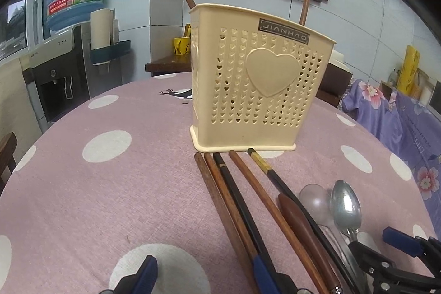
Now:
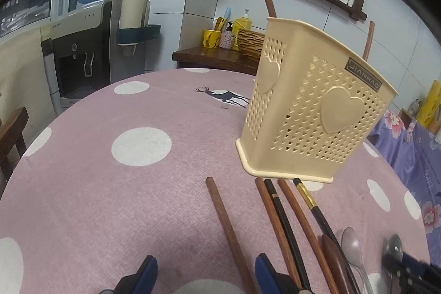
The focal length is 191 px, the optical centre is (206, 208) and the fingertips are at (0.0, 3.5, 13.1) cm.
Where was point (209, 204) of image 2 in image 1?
[158, 181]
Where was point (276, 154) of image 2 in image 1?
[221, 127]
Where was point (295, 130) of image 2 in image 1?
[230, 100]
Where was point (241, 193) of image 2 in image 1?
[191, 168]
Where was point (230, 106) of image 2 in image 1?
[190, 100]
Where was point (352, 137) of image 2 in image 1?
[298, 96]
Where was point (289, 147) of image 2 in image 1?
[231, 118]
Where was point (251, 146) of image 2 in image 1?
[198, 127]
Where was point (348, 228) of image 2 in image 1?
[309, 185]
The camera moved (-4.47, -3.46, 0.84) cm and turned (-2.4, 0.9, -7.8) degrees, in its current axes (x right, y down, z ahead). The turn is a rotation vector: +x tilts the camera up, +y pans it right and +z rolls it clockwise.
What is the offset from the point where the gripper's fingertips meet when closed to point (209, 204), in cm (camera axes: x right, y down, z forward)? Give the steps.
Same point in image 1: (158, 181)
Lens distortion: small
With the camera's turn undone = (158, 181) rotated by (2.4, -0.9, 7.8) degrees = (159, 166)
Shift in x = 159 - 209 = -50 px
Pixels from centre = 159 - 206 = -47 px
Depth = (focal length · move right - pixels from centre · move ahead) / shift = (191 · (-4.47) - (-47) · 0.84) / (-50) = (-853.77 - (-39.48)) / (-50) = -814.29 / (-50) = 16.3 cm
Right of the camera = (x - centre x) · depth / focal length = (209 - 206) · 16.3 / 191 = 0.3 cm
Down from the camera = (y - centre y) · depth / focal length = (204 - 208) · 16.3 / 191 = -0.3 cm
From the fingertips = (right, down, depth) - fingertips = (0.3, -0.3, 16.3) - (0.0, 3.5, 13.1) = (0.3, -3.8, 3.2) cm
Is that point where the fingertips would close? no
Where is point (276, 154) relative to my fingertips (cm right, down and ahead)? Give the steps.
Same point in image 1: (221, 127)
Lens distortion: too large to triangulate
Depth ≈ 17.0 cm
Right of the camera ≈ 6.8 cm
Down from the camera ≈ -5.2 cm
From the fingertips = (right, down, depth) - fingertips = (6.8, -5.2, 17.0) - (0.0, 3.5, 13.1) = (6.8, -8.7, 3.9) cm
Is that point where the fingertips would close? no
